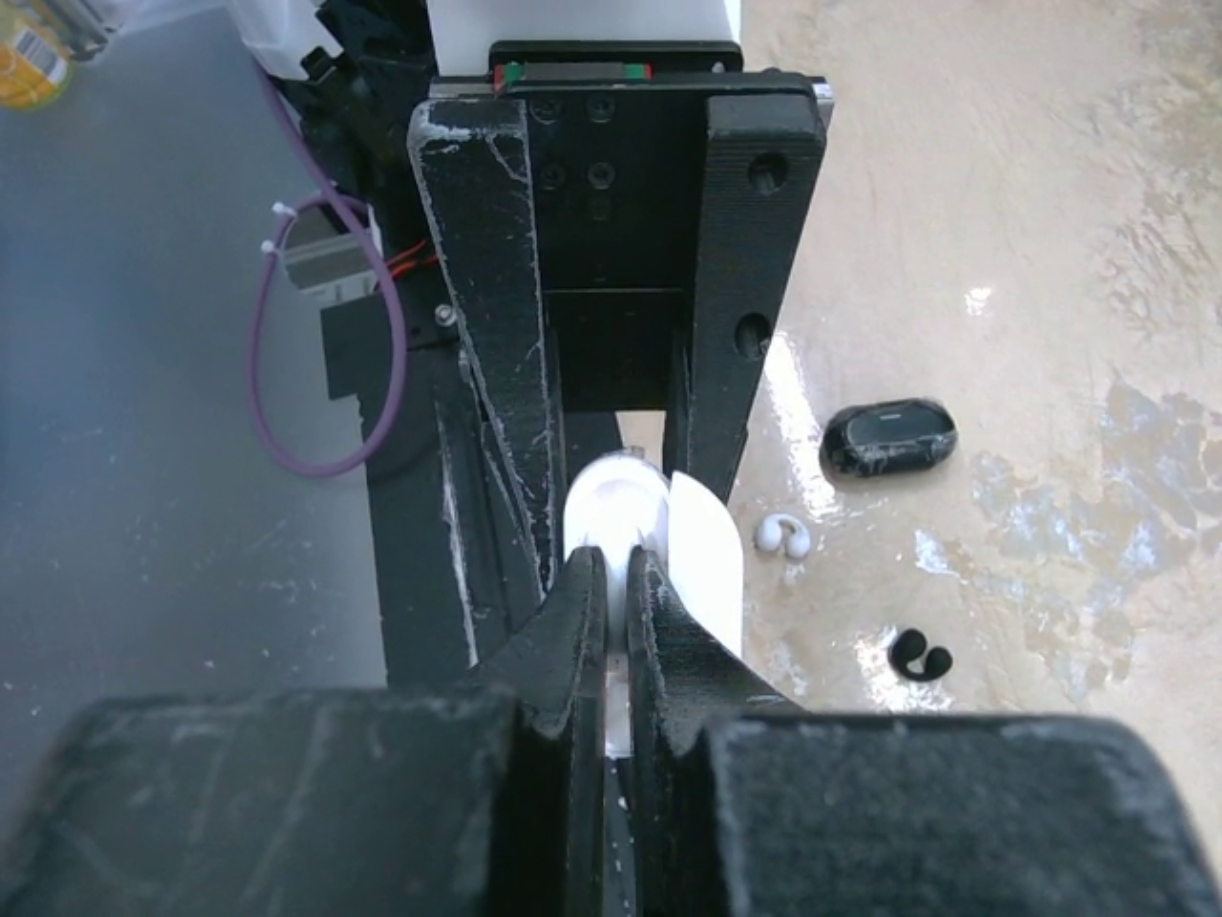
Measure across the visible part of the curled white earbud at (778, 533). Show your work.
True size ~ 2.8 cm
Endpoints: (756, 527), (809, 542)
Size in pixels = sqrt((809 - 756)**2 + (542 - 527)**2) = 55 px
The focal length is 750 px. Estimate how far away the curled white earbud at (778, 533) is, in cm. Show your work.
Distance = focal length * true size / size in pixels = 750 * 2.8 / 55 = 38.2 cm
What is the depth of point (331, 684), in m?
0.398
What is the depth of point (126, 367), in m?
0.485
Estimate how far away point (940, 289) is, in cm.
43.0
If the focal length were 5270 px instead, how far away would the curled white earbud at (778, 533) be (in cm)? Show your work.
Distance = focal length * true size / size in pixels = 5270 * 2.8 / 55 = 268.3 cm
